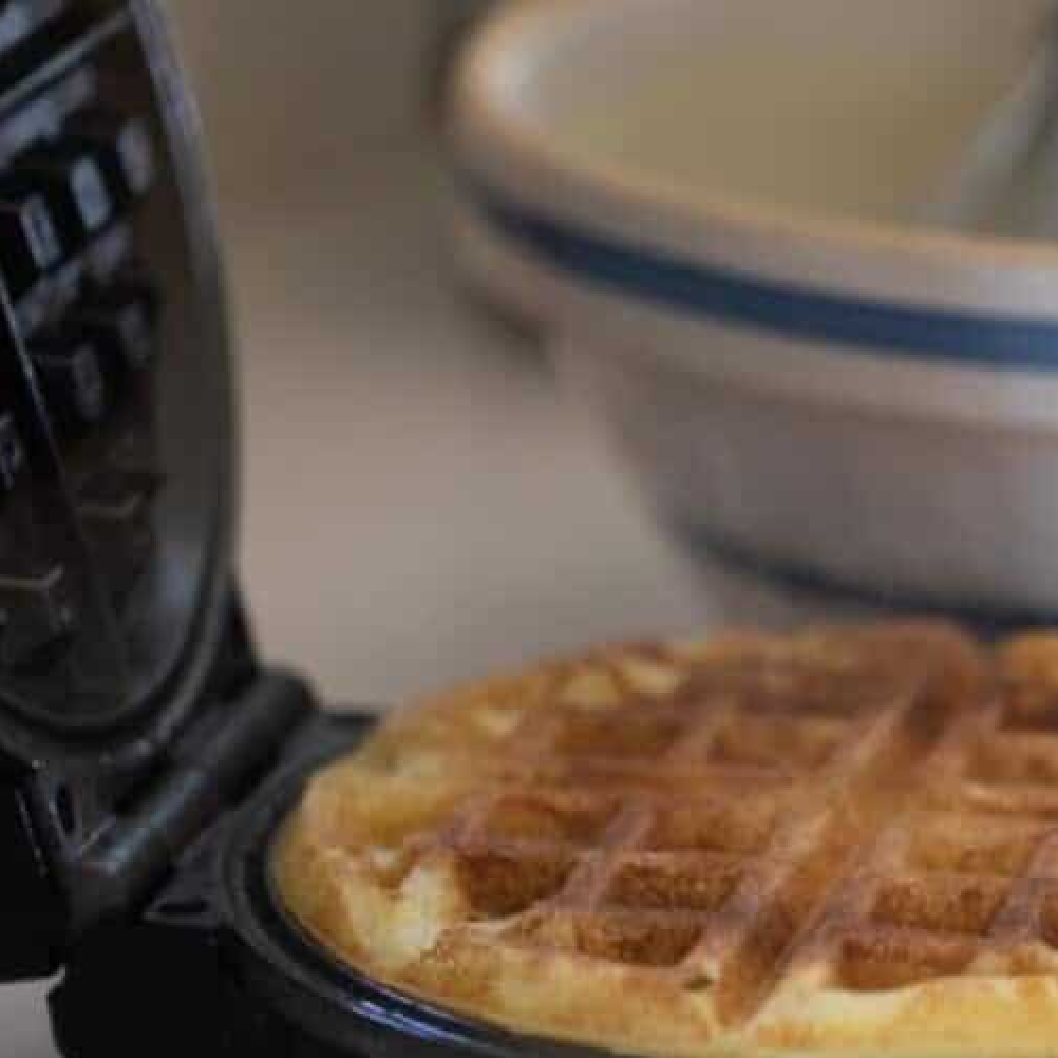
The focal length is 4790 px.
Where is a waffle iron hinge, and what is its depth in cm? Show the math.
Position in the image: (186, 799)
Edges: (68, 928), (300, 681)
Span in the image = √((300 - 68)² + (928 - 681)²) = 339 px
True span ≈ 5.2 cm
Distance = focal length · true span / span in the image = 4790 · 5.2 / 339 = 73.5 cm
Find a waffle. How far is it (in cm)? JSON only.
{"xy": [898, 860], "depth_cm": 70.6}
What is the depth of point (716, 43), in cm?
98.7
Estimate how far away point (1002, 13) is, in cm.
100.3
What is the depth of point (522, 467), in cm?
106.2
